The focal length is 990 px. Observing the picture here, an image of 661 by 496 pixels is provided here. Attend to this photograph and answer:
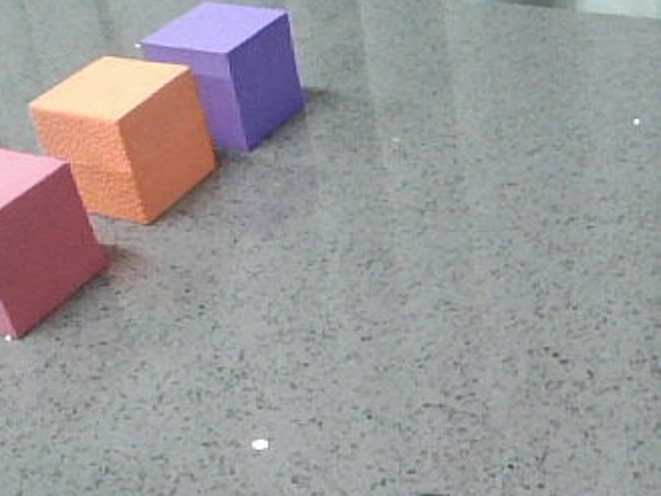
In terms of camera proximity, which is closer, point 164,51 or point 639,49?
point 164,51

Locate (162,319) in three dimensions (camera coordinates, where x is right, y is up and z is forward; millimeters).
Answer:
(-75, -32, 450)

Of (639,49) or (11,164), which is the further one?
(639,49)

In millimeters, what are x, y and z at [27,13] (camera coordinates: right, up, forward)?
(-238, 184, 819)

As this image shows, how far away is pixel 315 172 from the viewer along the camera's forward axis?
21.29 inches

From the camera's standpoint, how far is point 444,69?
62.5 cm

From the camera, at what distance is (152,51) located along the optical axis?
22.36 inches

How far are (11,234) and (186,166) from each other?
120 millimetres

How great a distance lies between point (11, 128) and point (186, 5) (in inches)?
7.77

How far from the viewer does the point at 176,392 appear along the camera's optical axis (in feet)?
1.34

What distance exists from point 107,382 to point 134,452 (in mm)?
47

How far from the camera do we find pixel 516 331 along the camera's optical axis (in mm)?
405

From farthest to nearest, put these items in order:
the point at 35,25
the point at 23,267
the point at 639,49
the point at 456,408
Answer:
the point at 35,25 → the point at 639,49 → the point at 23,267 → the point at 456,408

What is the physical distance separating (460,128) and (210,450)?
26.2 centimetres

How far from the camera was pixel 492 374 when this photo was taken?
387 millimetres

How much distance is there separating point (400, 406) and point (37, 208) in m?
0.19

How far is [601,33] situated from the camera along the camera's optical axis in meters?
0.63

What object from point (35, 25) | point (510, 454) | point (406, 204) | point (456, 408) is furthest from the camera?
point (35, 25)

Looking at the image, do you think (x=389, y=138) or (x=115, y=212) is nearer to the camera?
(x=115, y=212)

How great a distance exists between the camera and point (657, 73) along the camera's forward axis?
0.58 meters

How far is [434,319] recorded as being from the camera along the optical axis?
0.42m

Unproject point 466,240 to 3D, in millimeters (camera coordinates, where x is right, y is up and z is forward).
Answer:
(64, 3, 467)

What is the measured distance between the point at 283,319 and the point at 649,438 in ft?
0.55
